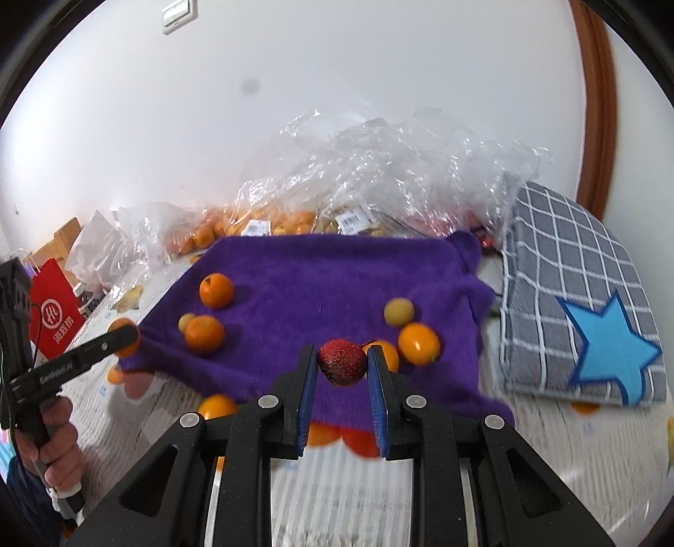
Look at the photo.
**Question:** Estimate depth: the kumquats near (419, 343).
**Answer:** 19 centimetres

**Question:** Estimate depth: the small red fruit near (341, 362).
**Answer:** 12 centimetres

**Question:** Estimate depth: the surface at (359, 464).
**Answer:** 15 centimetres

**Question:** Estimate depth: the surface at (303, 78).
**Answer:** 33 centimetres

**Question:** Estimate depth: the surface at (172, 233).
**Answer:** 38 centimetres

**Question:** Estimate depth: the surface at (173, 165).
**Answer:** 45 centimetres

